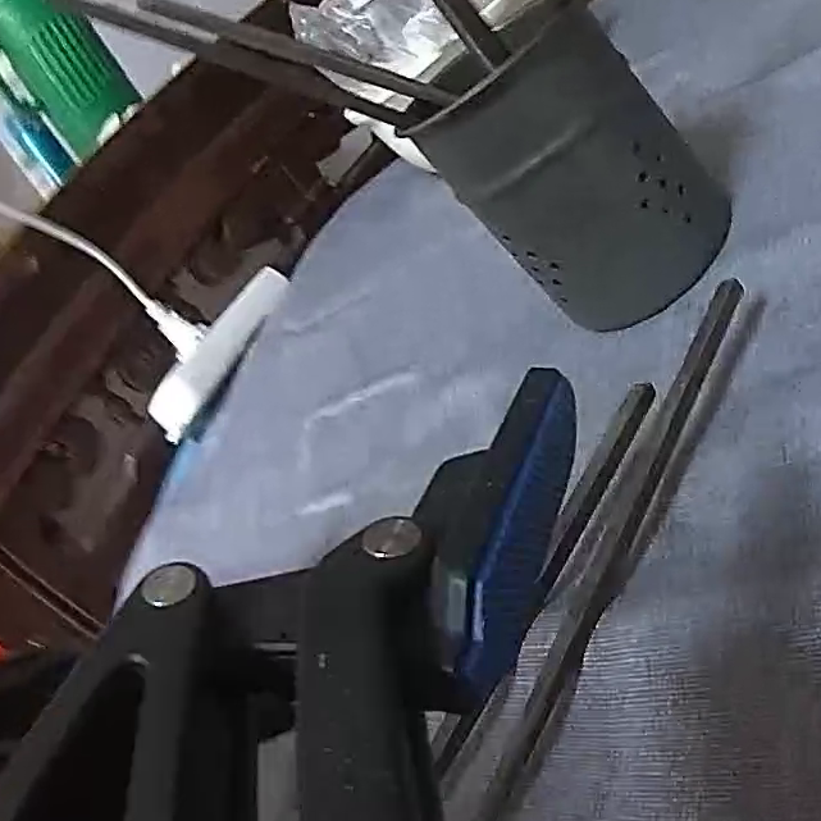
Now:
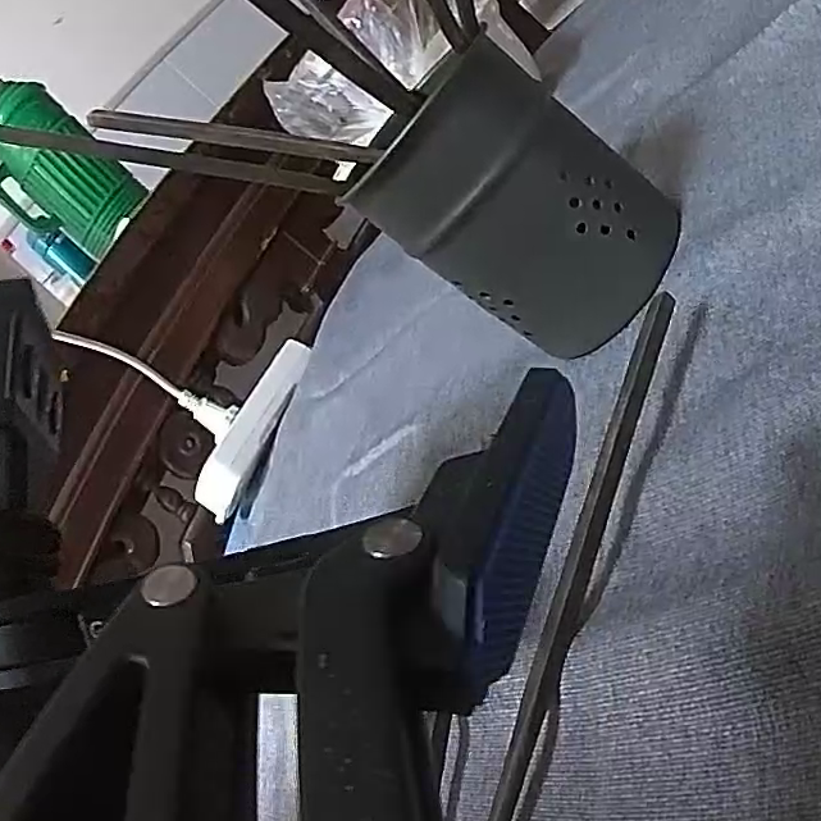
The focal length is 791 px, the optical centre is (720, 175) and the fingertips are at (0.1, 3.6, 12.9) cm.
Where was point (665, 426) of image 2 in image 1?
[714, 411]
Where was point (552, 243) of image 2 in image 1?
[612, 215]
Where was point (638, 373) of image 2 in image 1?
[701, 353]
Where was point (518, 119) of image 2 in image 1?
[600, 89]
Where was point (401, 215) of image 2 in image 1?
[465, 162]
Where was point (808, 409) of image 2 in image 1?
out of view
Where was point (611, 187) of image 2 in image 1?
[676, 169]
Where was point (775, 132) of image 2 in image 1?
out of view
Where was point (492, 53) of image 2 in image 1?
[586, 20]
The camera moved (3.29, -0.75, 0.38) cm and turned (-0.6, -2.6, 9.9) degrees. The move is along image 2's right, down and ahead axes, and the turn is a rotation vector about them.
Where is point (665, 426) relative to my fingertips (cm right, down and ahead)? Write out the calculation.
Match in image 1: (714, 411)
Lens distortion: small
Corrected for the turn = (714, 411) rotated by (0.6, 2.6, -9.9) degrees = (790, 397)
Disparity in x = 790 - 665 = 125 px
Pixels from centre = 790 - 720 = 70 px
Depth = (focal length × move right - pixels from centre × move ahead) / disparity = (791 × 3.29 - 70 × 0.38) / 125 = (2602.39 - 26.6) / 125 = 2575.79 / 125 = 20.6 cm
Right of the camera ≈ -1.5 cm
Down from the camera ≈ 6.8 cm
From the fingertips = (right, down, depth) - fingertips = (-1.5, 6.8, 20.6) - (0.1, 3.6, 12.9) = (-1.6, 3.2, 7.7) cm
Would the fingertips close on that exact spot? no
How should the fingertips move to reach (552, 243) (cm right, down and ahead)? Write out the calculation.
Match in image 1: (612, 215)
Lens distortion: small
Corrected for the turn = (612, 215) rotated by (0.6, 2.6, -9.9) degrees = (656, 221)
Disparity in x = 656 - 552 = 104 px
Pixels from centre = 656 - 720 = -64 px
Depth = (focal length × move right - pixels from centre × move ahead) / disparity = (791 × 3.29 - (-64) × 0.38) / 104 = (2602.39 - (-24.32)) / 104 = 2626.71 / 104 = 25.3 cm
Right of the camera ≈ -5.5 cm
Down from the camera ≈ 2.2 cm
From the fingertips = (right, down, depth) - fingertips = (-5.5, 2.2, 25.3) - (0.1, 3.6, 12.9) = (-5.6, -1.4, 12.4) cm
Would the fingertips close on that exact spot? no
